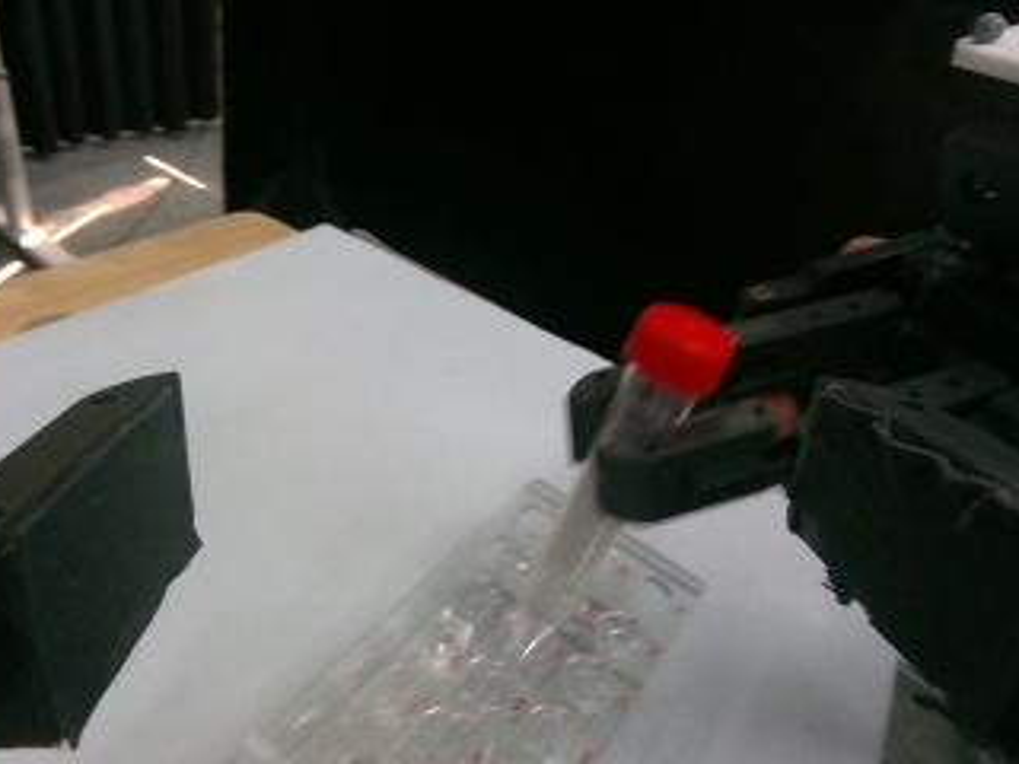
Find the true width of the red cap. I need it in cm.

2.1 cm wide.

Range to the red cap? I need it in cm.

Roughly 14.4 cm from the viewpoint.

